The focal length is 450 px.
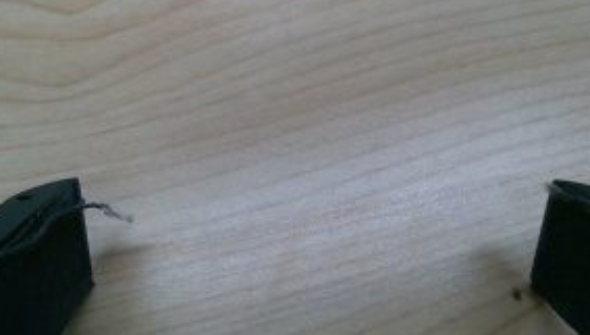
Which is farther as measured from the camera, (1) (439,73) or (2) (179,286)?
(1) (439,73)

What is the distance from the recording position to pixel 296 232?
0.121 metres

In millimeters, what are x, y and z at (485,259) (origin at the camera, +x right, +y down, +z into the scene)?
(50, 24, 121)

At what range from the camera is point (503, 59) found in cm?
14.7

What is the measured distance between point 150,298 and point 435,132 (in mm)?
92

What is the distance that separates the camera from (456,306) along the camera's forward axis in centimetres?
11.5

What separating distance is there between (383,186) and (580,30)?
0.087 meters

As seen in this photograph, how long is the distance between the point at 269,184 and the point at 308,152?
15 millimetres

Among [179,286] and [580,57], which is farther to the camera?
[580,57]

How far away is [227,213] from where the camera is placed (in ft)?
0.401

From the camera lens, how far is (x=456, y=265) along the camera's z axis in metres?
0.119

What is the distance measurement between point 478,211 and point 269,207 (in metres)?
0.057

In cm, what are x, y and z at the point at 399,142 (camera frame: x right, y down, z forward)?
(3.0, -0.7, 13.4)

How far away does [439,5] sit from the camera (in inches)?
6.09

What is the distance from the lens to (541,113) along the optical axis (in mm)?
140

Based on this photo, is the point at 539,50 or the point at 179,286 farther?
the point at 539,50

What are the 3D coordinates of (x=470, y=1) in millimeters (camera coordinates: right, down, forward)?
(58, -55, 156)

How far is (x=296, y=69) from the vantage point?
0.466 feet

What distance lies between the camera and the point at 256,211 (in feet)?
0.403

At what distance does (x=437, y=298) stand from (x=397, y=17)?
0.294 feet

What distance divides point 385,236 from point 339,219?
13 mm
